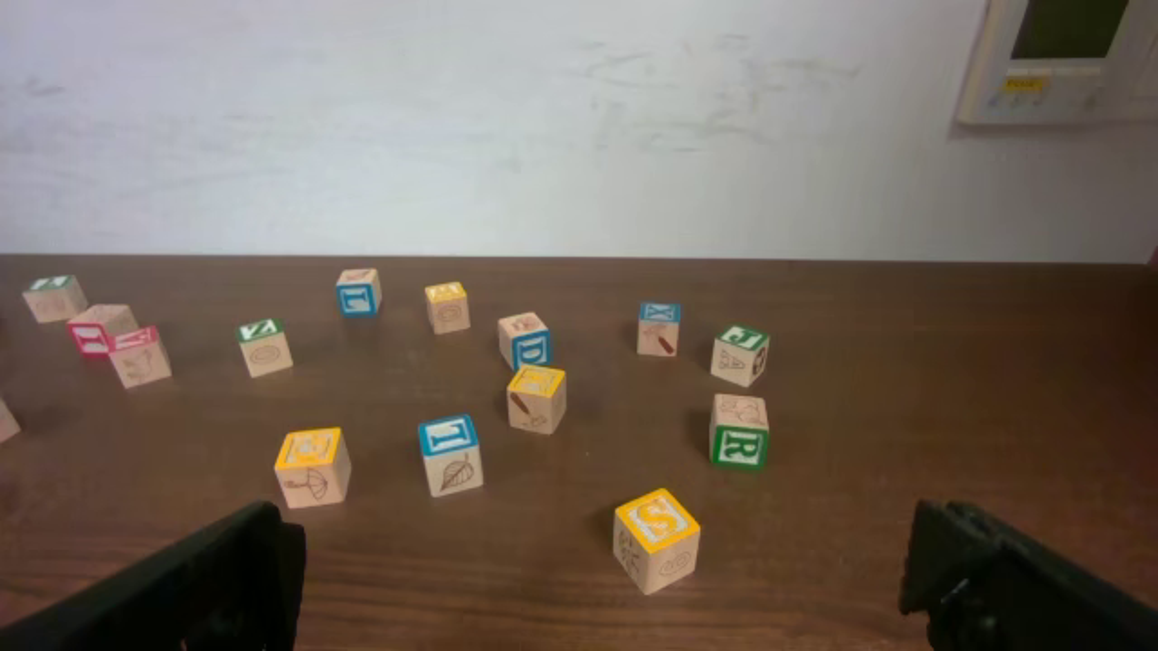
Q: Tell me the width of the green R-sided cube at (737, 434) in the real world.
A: 1.3 inches.
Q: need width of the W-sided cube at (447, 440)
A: 1.2 inches.
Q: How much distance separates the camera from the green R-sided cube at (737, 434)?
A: 13.2 inches.
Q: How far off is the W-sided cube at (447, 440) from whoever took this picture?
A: 12.7 inches.
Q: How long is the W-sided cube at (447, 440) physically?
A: 1.6 inches.
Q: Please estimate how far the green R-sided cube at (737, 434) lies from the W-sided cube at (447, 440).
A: 6.4 inches.
